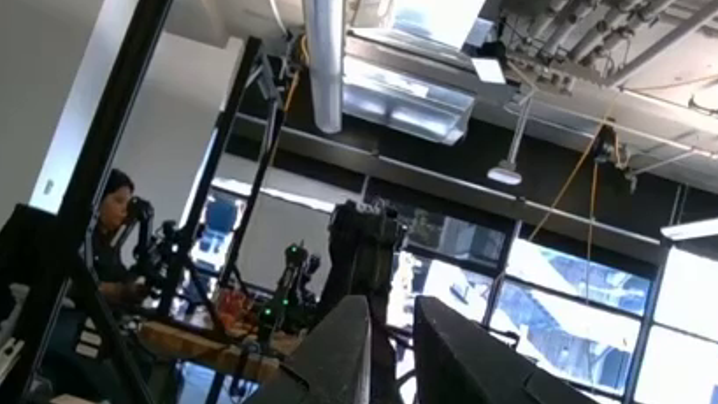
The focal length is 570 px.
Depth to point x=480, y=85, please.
3.96 metres.
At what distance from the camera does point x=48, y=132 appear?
3.57 metres.
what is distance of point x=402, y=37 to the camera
3.77 metres.
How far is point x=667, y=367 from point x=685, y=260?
0.80 metres.
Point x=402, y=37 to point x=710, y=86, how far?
1.84 metres.
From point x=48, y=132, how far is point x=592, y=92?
3.51 metres.
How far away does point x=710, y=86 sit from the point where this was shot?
3.36 metres.
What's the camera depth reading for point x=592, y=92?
3.81 metres.
